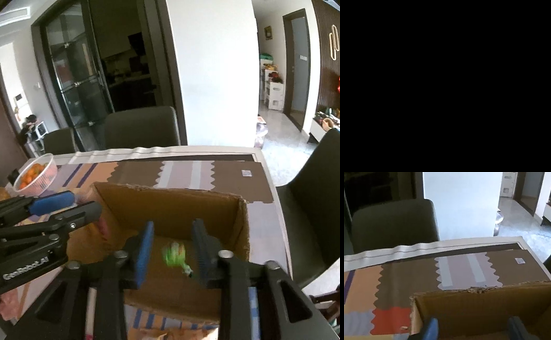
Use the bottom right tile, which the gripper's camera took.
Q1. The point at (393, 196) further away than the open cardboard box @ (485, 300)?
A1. Yes

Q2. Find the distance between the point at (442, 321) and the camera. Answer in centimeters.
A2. I'd say 23.5 cm.

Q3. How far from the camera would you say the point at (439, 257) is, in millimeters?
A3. The point at (439, 257) sits about 493 mm away.

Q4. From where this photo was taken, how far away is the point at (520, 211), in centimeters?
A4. Close to 267.5 cm.

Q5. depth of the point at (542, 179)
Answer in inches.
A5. The depth is 80.4 in.

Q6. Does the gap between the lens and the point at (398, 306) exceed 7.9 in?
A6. Yes

